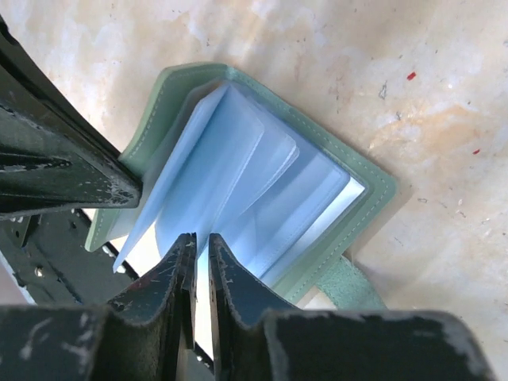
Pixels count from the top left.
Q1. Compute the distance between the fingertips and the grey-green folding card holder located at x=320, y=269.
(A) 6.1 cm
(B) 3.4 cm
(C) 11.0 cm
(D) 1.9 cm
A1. (A) 6.1 cm

